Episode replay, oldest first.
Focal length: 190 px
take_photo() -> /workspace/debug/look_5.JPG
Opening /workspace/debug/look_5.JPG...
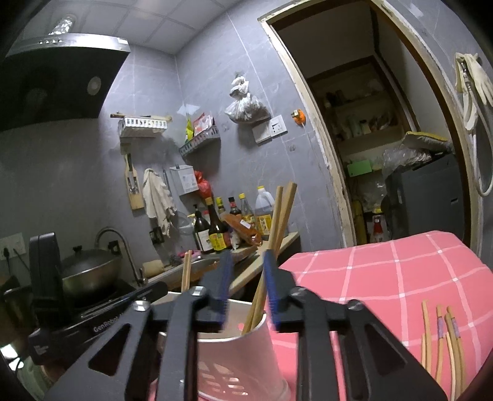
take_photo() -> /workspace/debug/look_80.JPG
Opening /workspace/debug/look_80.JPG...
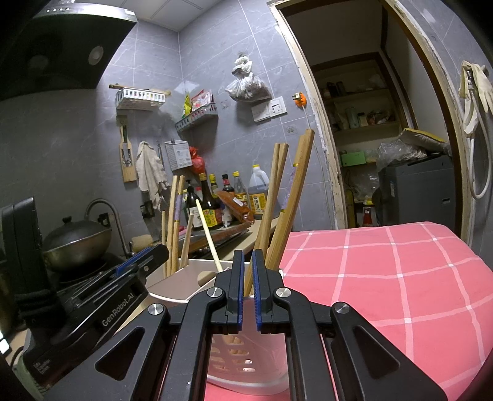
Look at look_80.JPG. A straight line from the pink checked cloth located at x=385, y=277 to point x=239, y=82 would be 0.93 metres long.
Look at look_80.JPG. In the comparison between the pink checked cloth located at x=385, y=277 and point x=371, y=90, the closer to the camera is the pink checked cloth located at x=385, y=277.
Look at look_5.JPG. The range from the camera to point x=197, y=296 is 0.08 metres.
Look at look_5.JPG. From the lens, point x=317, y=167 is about 0.77 metres away.
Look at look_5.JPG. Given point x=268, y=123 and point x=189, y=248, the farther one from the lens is point x=189, y=248.
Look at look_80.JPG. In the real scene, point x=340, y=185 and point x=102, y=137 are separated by 1.10 metres, point to point.
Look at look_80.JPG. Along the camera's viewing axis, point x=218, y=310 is 0.07 metres out.
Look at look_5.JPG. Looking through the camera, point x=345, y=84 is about 1.57 metres away.
